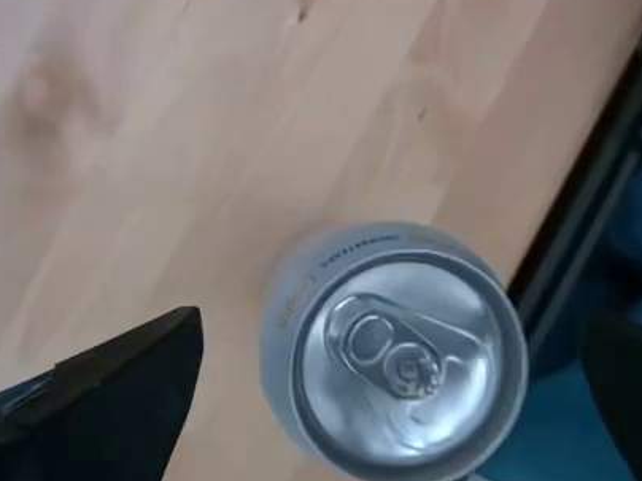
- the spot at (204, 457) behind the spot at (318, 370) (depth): 118 mm
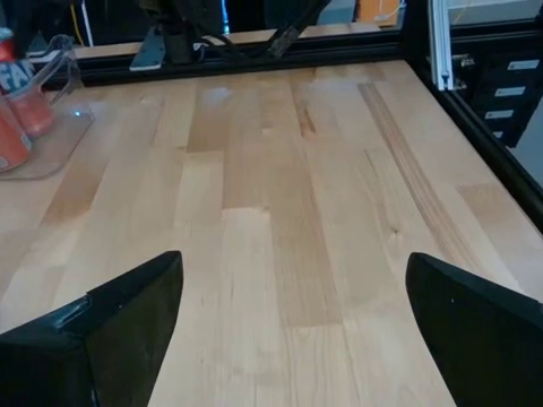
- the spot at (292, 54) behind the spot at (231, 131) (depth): 123 mm
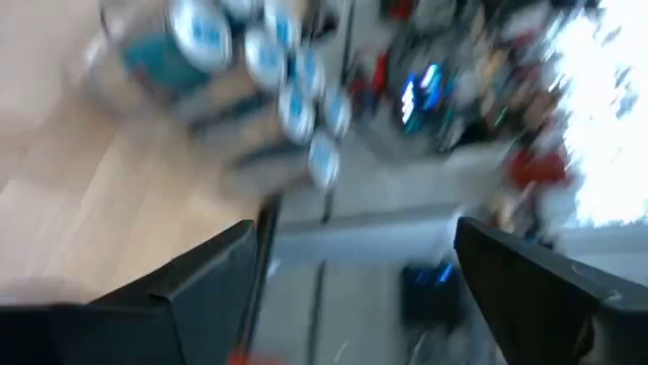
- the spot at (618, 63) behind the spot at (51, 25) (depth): 2522 mm
